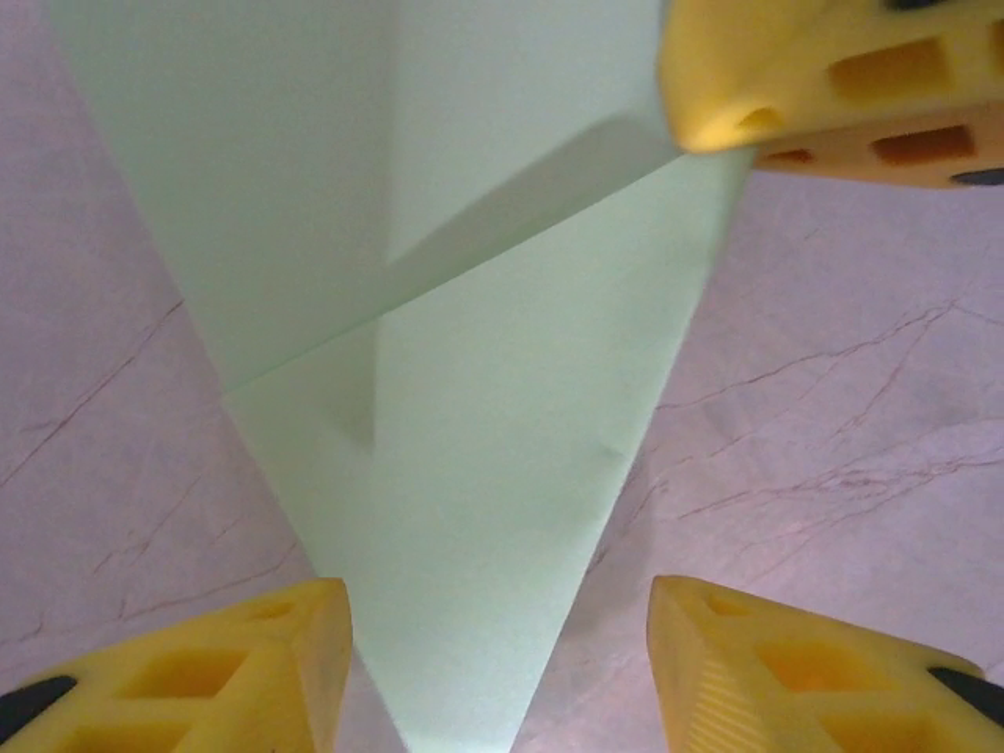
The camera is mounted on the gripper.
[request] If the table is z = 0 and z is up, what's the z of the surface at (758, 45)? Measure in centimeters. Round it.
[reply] 8
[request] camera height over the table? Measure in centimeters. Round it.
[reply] 13
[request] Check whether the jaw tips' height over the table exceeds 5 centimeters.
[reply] no
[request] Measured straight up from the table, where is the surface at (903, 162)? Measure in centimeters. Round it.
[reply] 6
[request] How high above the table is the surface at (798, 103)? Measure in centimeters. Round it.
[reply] 7
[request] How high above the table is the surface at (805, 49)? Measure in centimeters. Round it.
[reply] 8
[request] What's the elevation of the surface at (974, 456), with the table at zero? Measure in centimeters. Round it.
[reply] 0
